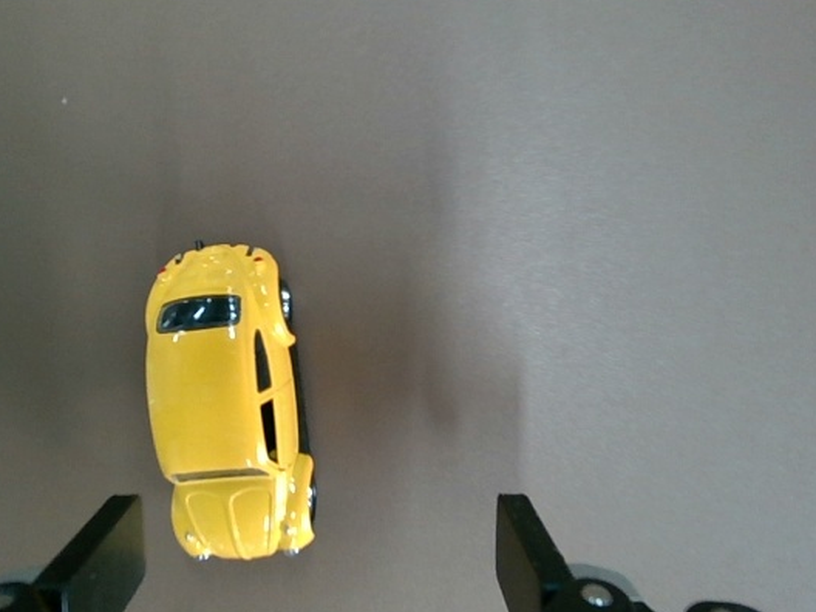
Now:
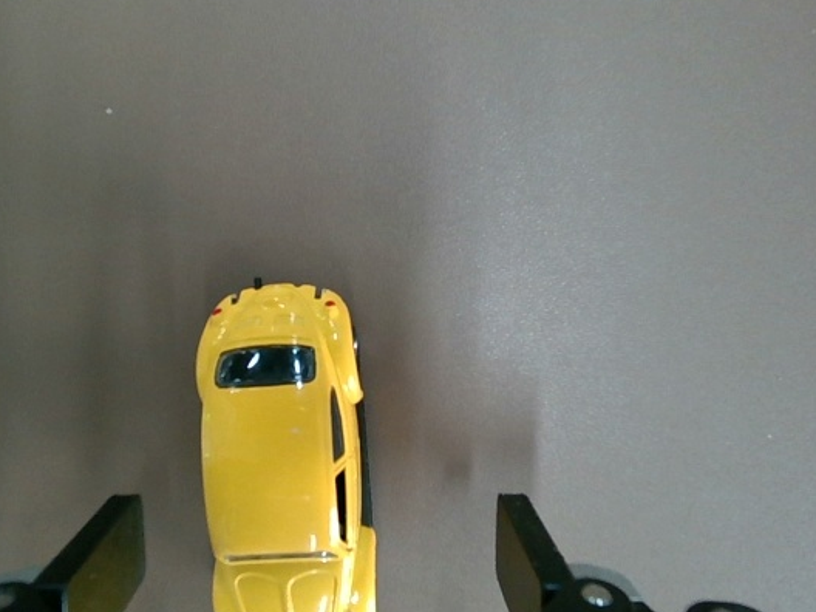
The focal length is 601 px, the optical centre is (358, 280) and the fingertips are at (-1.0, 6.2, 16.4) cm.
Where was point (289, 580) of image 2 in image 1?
[230, 497]
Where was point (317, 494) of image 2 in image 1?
[244, 420]
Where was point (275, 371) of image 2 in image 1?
[207, 317]
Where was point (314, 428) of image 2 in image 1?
[239, 364]
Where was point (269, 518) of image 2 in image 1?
[207, 442]
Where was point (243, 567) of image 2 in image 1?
[191, 487]
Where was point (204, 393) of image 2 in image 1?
[150, 340]
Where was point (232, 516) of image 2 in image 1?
[177, 442]
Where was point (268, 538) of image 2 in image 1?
[206, 459]
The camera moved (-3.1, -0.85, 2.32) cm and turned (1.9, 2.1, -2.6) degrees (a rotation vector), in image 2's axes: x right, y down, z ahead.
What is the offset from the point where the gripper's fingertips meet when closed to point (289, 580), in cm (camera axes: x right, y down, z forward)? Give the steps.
In image 1: (230, 497)
Lens distortion: small
Without the rotation = (230, 497) rotated by (-1.9, -2.1, 2.6) degrees = (195, 515)
Disparity in x = 195 - 289 = -94 px
Pixels from centre = 195 - 358 = -163 px
Depth = (focal length · move right - pixels from centre · move ahead) / disparity = (601 · (-3.1) - (-163) · 2.32) / (-94) = (-1863.1 - (-378.16)) / (-94) = -1484.94 / (-94) = 15.8 cm
Right of the camera = (x - centre x) · depth / focal length = (289 - 358) · 15.8 / 601 = -1.8 cm
Down from the camera = (y - centre y) · depth / focal length = (580 - 280) · 15.8 / 601 = 7.9 cm
From the fingertips = (right, down, depth) - fingertips = (-1.8, 7.9, 15.8) - (-1.0, 6.2, 16.4) = (-0.8, 1.7, -0.6) cm
Between the fingers? maybe
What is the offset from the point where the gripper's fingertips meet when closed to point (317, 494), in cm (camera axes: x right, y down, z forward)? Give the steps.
In image 1: (244, 420)
Lens distortion: small
Without the rotation = (244, 420) rotated by (-1.9, -2.1, 2.6) degrees = (213, 436)
Disparity in x = 213 - 317 = -104 px
Pixels from centre = 213 - 358 = -145 px
Depth = (focal length · move right - pixels from centre · move ahead) / disparity = (601 · (-3.1) - (-145) · 2.32) / (-104) = (-1863.1 - (-336.4)) / (-104) = -1526.7 / (-104) = 14.7 cm
Right of the camera = (x - centre x) · depth / focal length = (317 - 358) · 14.7 / 601 = -1.0 cm
Down from the camera = (y - centre y) · depth / focal length = (494 - 280) · 14.7 / 601 = 5.2 cm
From the fingertips = (right, down, depth) - fingertips = (-1.0, 5.2, 14.7) - (-1.0, 6.2, 16.4) = (0.0, -1.0, -1.7) cm
Between the fingers? maybe
